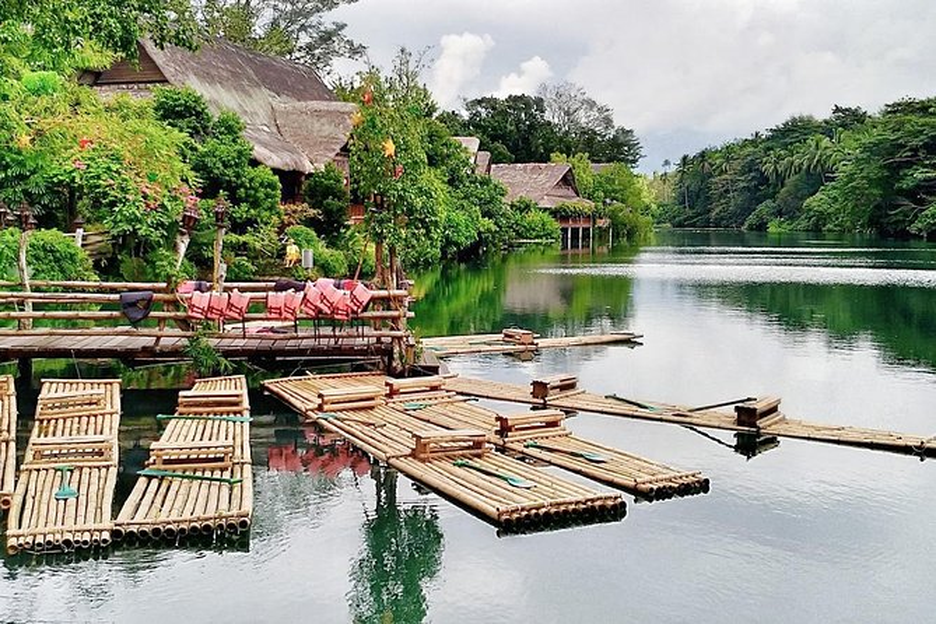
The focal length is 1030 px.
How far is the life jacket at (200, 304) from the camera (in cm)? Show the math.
Opposite edges: (200, 291), (195, 318)
Actual span ~ 35.4 cm
Span in pixels = sqrt((200 - 195)**2 + (318 - 291)**2) = 27 px
Distance = focal length * actual span / span in pixels = 1030 * 35.4 / 27 = 1350.4 cm
